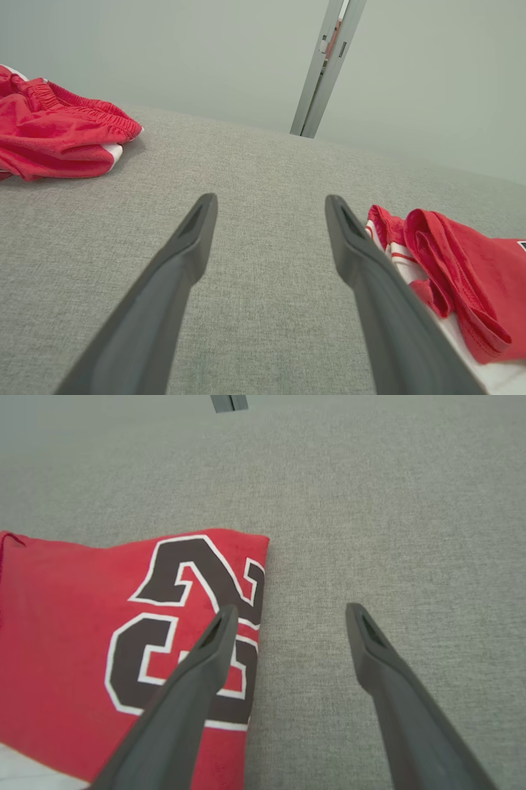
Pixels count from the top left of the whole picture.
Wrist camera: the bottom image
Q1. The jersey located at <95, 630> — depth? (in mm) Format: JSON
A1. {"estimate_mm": 134}

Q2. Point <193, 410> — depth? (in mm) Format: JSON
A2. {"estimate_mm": 602}

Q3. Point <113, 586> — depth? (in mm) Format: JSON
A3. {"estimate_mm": 145}

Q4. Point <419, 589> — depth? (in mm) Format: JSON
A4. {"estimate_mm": 154}

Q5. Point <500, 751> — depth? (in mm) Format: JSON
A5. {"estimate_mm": 114}

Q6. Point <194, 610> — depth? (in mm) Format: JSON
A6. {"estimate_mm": 131}

